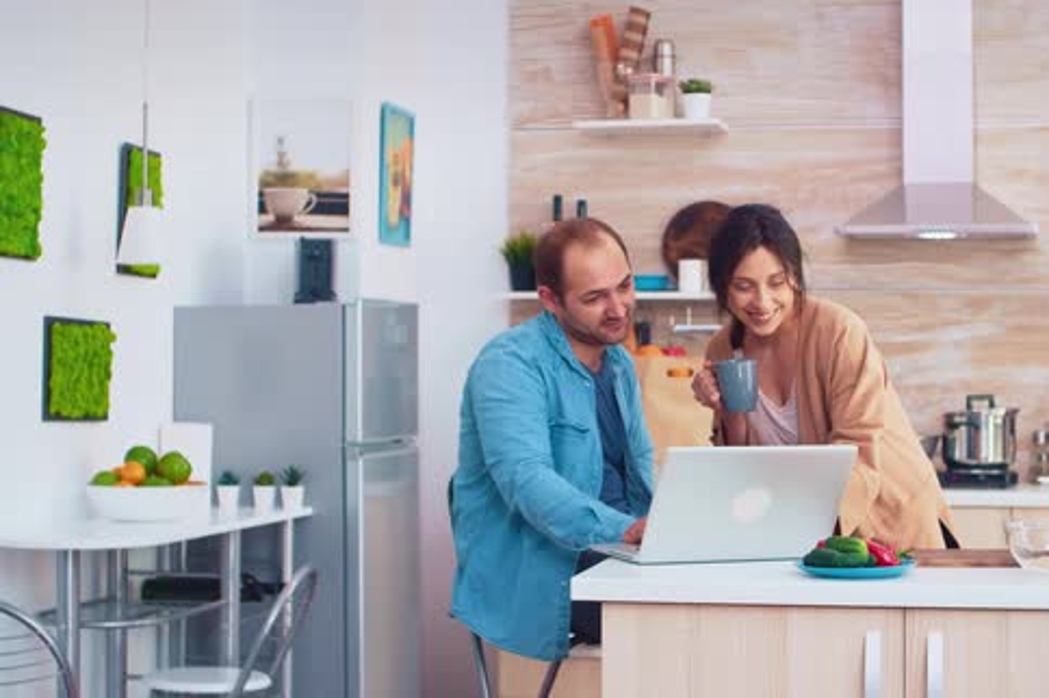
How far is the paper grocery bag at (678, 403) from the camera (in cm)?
592.2
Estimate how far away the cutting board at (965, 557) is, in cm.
312.5
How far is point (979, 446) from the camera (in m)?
6.148
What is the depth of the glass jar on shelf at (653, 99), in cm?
644.1
